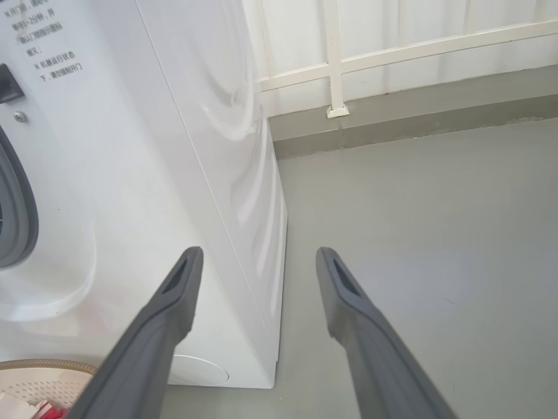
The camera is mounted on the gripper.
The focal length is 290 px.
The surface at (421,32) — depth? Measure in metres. 0.756
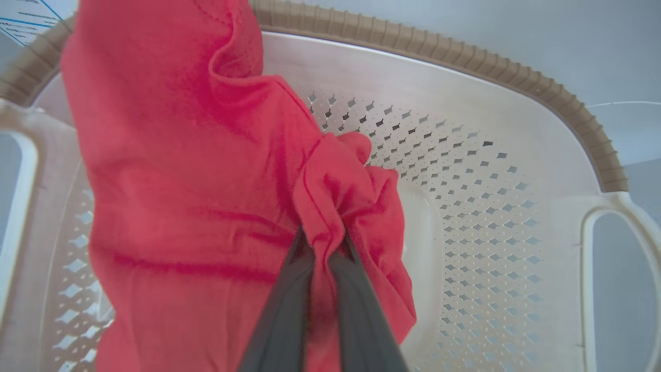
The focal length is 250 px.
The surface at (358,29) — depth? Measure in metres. 0.115
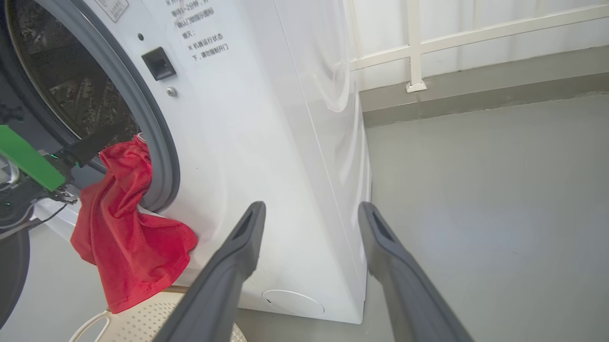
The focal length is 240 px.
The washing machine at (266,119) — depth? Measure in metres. 0.155
